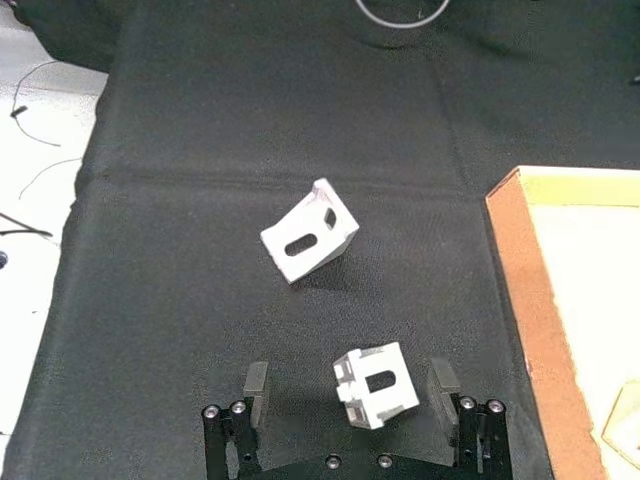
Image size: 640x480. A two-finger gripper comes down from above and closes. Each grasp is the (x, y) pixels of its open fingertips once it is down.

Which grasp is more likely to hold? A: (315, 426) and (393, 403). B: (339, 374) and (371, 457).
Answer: A

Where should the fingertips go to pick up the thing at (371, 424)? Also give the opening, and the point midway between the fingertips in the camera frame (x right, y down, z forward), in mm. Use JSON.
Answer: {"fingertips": [[321, 399], [373, 383]], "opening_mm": 29, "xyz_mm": [15, 78, 203]}

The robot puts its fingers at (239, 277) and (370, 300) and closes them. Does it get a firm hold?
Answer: No

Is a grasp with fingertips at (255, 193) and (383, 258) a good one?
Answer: Yes

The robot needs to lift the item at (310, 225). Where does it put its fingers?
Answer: [[251, 219], [374, 241]]

